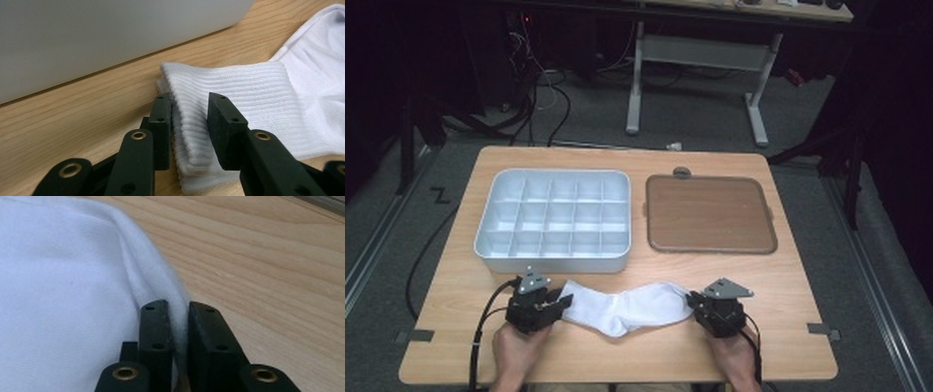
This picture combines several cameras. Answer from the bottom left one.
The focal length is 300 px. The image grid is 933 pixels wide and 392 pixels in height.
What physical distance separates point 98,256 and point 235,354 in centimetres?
8.5

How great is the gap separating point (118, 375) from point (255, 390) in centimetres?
3.0

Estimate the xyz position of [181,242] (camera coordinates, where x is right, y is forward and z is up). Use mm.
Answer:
(4, 149, 25)

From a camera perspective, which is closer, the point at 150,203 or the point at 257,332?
the point at 257,332

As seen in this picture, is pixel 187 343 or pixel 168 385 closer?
pixel 168 385

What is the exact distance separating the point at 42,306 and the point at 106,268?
0.105 ft

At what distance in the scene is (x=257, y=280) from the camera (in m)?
0.140

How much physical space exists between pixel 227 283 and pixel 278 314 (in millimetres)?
26

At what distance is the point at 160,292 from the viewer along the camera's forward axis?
0.387 feet

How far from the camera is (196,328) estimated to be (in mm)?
87

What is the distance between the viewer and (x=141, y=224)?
152 millimetres

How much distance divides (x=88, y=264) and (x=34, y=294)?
1.05 inches

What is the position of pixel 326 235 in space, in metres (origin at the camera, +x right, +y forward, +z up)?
(0.076, 0.158, 0.029)

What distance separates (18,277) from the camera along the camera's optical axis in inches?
4.76

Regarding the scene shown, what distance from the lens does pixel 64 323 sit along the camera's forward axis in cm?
10.8

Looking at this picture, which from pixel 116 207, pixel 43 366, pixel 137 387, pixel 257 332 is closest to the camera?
pixel 137 387

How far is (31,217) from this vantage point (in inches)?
5.78

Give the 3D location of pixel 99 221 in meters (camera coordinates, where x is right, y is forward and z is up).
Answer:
(-0.035, 0.146, 0.035)

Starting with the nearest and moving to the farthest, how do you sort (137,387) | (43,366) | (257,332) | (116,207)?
(137,387) → (43,366) → (257,332) → (116,207)

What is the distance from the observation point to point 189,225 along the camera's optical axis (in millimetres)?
155

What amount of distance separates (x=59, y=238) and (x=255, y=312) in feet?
0.311

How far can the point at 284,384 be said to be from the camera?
0.068 metres

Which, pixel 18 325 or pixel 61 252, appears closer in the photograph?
pixel 18 325
